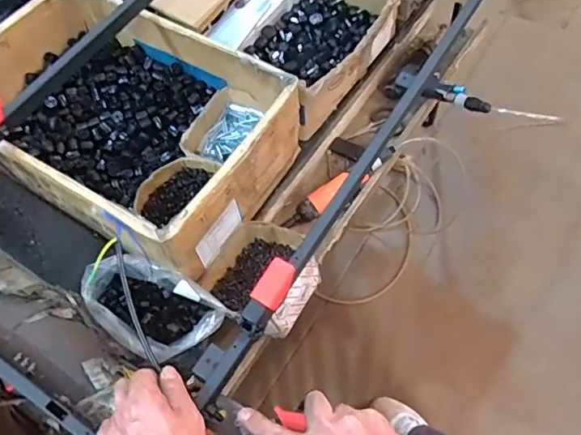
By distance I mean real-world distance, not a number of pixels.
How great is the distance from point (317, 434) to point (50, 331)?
36.6 cm

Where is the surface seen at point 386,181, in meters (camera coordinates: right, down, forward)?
(0.316, -0.117, 1.674)

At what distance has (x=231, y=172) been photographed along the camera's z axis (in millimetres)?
723

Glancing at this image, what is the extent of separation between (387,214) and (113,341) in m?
1.09

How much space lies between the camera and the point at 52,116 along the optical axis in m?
0.94

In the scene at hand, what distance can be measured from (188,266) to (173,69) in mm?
425

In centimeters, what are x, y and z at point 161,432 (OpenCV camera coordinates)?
(-11.8, 19.7, 46.0)

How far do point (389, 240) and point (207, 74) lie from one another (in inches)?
34.10

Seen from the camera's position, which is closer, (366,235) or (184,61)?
(184,61)

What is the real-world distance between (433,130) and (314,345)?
881mm

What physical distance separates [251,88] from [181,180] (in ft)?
0.66

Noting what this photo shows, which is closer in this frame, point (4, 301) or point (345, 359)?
point (4, 301)

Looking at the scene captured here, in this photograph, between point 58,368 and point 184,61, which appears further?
point 184,61

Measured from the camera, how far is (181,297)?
30.42 inches

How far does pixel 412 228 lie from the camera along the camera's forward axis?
1.59 metres

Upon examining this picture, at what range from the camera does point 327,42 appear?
40.79 inches

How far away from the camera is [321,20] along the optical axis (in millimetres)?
1061

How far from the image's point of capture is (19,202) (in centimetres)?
92.0

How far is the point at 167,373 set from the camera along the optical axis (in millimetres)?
530

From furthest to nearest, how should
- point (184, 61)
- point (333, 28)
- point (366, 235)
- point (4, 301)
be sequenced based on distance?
1. point (366, 235)
2. point (333, 28)
3. point (184, 61)
4. point (4, 301)

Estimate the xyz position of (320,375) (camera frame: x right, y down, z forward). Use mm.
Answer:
(82, 441, 1414)

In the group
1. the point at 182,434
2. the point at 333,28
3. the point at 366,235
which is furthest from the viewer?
the point at 366,235

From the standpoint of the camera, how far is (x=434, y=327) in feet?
4.68
